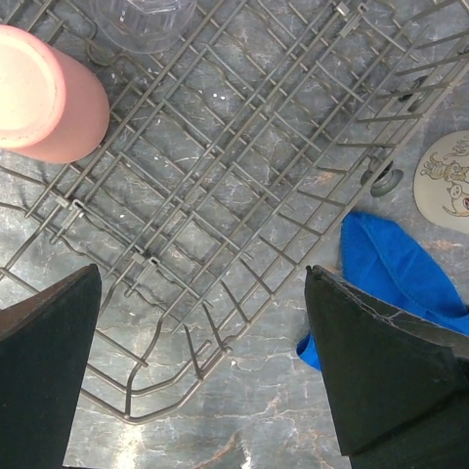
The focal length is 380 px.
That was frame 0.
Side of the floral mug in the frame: right.
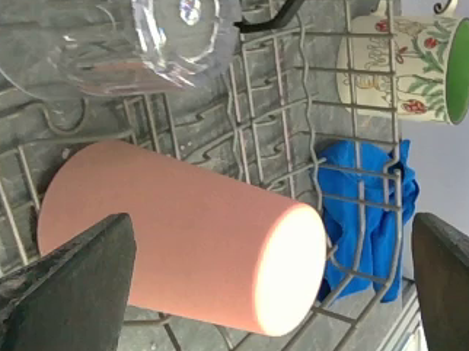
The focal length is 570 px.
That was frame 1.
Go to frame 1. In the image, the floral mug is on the right.
